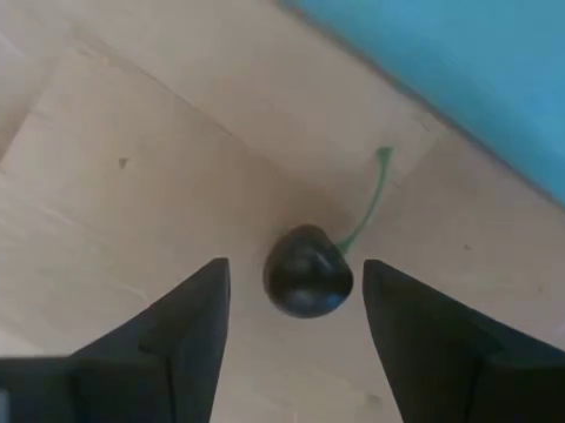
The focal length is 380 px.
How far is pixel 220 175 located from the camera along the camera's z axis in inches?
4.42

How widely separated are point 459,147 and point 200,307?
0.09m

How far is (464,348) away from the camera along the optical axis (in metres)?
0.07

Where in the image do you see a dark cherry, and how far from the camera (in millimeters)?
(307, 273), 106 millimeters

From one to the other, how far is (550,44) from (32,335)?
171mm

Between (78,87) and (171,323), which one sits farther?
(78,87)

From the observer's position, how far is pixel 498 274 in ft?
0.40

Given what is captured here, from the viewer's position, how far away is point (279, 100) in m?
0.11

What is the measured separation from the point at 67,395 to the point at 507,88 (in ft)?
0.36

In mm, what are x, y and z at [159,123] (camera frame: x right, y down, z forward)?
(-35, -25, 108)

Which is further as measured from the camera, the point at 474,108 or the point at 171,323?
the point at 474,108

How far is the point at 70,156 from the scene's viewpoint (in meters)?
0.11

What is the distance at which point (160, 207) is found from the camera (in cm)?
11.4

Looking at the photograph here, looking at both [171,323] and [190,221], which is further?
[190,221]

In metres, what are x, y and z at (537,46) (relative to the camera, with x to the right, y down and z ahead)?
(0.061, -0.040, 0.093)

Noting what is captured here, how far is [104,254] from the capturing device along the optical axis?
0.12 m

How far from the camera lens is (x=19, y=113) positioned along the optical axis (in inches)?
4.18

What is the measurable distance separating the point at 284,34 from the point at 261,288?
75mm
